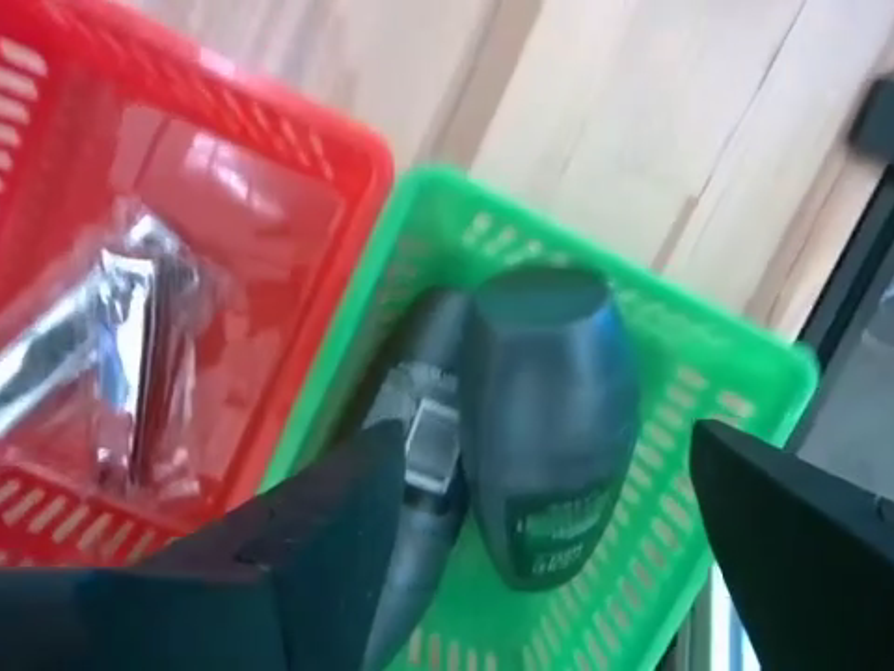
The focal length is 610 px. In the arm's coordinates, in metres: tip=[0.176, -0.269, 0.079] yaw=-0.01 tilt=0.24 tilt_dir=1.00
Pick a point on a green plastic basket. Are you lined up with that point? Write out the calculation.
Green plastic basket: at (723, 401)
Spot straight below the gripper: (531, 405)
Error right in the image ~ 0.055 m
Error up in the image ~ -0.005 m
Image right, in the arm's axes = (cos(yaw), sin(yaw)) = (cos(-0.01), sin(-0.01)) = (1.000, -0.010)
Image up, in the arm's axes = (-sin(yaw), cos(yaw)) = (0.010, 1.000)
Move = error right * image right + error up * image up = 0.055 * (1.000, -0.010) + (-0.005) * (0.010, 1.000) = (0.055, -0.006) m
Goal = tip + move = (0.176, -0.269) + (0.055, -0.006) = (0.231, -0.275) m
Length of the move = sqrt(0.055**2 + (-0.006)**2) = 0.055 m
Lined up (within 0.02 m)? 0.055 >= 0.02, so no
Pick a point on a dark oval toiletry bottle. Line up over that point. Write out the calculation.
Dark oval toiletry bottle: at (544, 422)
Spot straight below the gripper: (531, 405)
Error right in the image ~ 0.003 m
Error up in the image ~ -0.005 m
Image right, in the arm's axes = (cos(yaw), sin(yaw)) = (cos(-0.01), sin(-0.01)) = (1.000, -0.010)
Image up, in the arm's axes = (-sin(yaw), cos(yaw)) = (0.010, 1.000)
Move = error right * image right + error up * image up = 0.003 * (1.000, -0.010) + (-0.005) * (0.010, 1.000) = (0.003, -0.005) m
Goal = tip + move = (0.176, -0.269) + (0.003, -0.005) = (0.179, -0.274) m
Length of the move = sqrt(0.003**2 + (-0.005)**2) = 0.006 m
Lined up to begin with (within 0.02 m)? 0.006 < 0.02, so yes
